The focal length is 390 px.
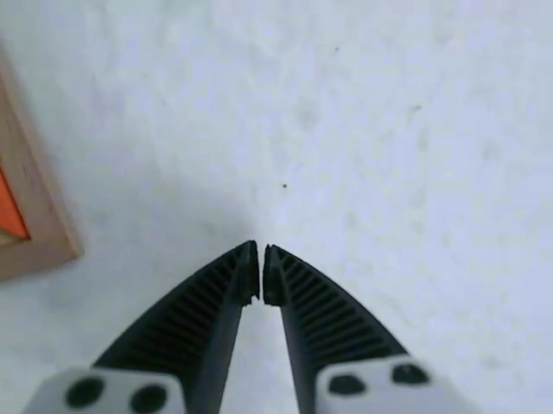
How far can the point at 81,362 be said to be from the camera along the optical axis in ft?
0.440

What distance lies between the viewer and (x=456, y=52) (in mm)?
125

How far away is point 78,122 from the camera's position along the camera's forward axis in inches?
4.83

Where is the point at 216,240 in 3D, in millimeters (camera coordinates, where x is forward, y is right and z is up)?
(130, -23, -11)

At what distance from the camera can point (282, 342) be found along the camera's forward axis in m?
0.137

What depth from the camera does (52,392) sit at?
71 millimetres

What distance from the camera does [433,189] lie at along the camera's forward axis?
0.431ft

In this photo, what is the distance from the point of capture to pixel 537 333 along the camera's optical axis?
0.141m

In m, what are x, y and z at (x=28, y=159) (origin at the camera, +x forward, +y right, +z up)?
(0.115, -0.075, 0.014)

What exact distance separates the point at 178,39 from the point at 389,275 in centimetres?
10.3

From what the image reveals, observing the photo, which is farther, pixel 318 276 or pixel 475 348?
pixel 475 348

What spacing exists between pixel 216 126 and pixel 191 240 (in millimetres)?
38

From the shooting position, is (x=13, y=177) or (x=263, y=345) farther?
(x=263, y=345)

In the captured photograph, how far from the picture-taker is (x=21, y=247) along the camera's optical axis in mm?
119

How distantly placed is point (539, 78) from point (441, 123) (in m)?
0.035

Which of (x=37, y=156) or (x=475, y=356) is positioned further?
(x=475, y=356)

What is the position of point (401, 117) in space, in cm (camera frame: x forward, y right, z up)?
(12.7, 3.8, 2.9)

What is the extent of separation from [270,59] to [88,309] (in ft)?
0.335

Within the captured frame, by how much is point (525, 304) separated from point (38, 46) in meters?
0.182

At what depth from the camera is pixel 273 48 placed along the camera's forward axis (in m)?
0.122

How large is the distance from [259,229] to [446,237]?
0.064 m
